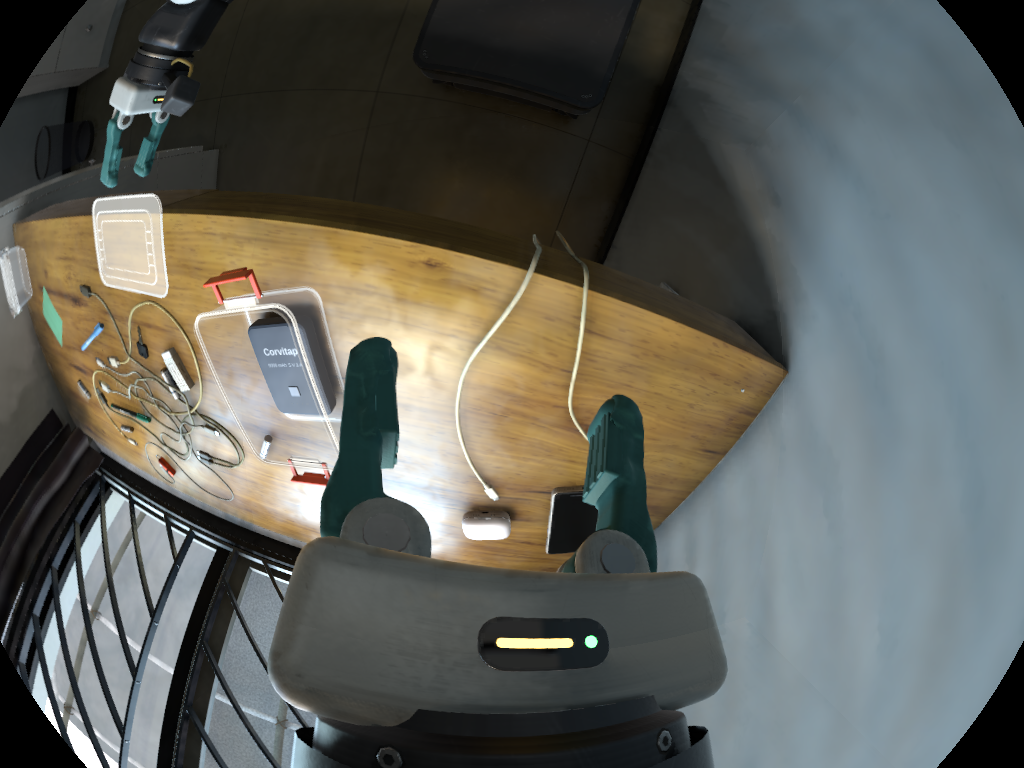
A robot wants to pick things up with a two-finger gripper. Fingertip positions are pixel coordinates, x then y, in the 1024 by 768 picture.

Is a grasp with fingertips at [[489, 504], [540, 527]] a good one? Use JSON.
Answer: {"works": false, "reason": "slips"}

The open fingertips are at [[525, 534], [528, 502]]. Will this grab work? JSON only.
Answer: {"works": false, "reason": "misses"}

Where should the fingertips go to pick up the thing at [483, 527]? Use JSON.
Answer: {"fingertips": [[456, 507], [513, 530]]}

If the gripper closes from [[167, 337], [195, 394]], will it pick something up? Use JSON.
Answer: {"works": true}

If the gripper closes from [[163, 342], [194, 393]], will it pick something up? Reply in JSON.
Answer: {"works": true}

